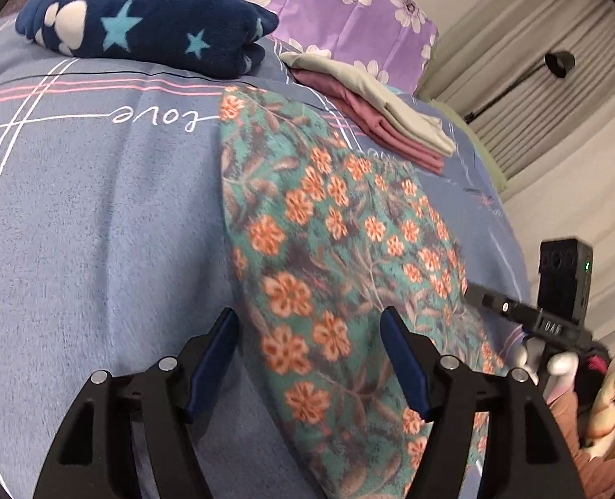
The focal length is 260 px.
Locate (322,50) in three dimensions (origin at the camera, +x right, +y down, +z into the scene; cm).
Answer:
(5.2, -70.4, 71.3)

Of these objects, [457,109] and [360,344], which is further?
[457,109]

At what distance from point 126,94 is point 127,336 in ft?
0.608

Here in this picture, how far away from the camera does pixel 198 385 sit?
0.069m

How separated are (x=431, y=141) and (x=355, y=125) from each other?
0.141m

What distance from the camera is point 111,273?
0.095m

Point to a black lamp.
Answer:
(560,63)

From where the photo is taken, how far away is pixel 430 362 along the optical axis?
0.073 metres

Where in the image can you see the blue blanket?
(81, 222)

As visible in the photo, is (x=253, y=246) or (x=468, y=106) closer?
(x=253, y=246)

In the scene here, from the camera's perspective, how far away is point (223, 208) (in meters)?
0.139

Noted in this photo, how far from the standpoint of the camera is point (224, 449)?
8.6 centimetres

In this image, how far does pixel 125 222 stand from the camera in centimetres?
10.6

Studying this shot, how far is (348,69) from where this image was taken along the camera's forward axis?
28.6 cm

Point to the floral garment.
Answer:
[326,266]

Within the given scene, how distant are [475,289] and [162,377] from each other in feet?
0.770

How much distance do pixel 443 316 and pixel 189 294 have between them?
0.578ft

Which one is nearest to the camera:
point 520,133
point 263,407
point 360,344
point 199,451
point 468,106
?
point 199,451

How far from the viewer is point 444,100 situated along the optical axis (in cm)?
112.6

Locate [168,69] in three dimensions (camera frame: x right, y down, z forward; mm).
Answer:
(-135, -172, 176)
